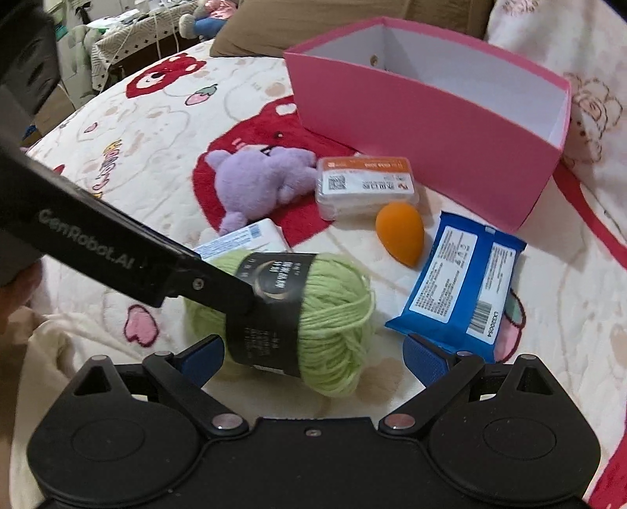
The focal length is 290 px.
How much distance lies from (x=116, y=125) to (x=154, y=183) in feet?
0.978

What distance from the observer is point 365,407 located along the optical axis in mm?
175

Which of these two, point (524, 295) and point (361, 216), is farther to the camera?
point (361, 216)

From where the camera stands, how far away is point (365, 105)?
23.8 centimetres

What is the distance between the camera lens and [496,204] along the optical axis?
213mm

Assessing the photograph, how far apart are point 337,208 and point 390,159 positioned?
0.237ft

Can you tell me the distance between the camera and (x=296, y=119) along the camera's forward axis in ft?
1.142

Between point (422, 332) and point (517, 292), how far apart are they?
9.8 cm

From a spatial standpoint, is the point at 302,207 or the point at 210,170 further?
the point at 210,170

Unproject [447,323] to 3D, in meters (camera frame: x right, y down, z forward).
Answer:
(0.088, 0.034, 0.175)

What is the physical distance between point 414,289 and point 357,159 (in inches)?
5.16

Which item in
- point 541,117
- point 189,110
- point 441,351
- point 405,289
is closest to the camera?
point 441,351

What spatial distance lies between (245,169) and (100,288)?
7.38 inches

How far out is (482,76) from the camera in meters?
0.270

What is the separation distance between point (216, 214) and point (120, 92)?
0.641 metres

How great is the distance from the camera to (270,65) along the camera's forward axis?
0.463 m

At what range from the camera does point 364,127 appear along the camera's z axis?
26.4 centimetres

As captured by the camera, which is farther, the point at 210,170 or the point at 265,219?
the point at 210,170

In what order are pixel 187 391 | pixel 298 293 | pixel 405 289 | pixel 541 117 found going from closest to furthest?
1. pixel 187 391
2. pixel 298 293
3. pixel 405 289
4. pixel 541 117

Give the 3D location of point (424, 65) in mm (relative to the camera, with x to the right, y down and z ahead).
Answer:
(162, -299, 323)

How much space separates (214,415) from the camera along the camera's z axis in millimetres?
58

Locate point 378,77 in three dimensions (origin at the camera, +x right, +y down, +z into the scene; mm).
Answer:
(55, -163, 200)

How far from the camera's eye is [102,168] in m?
0.358
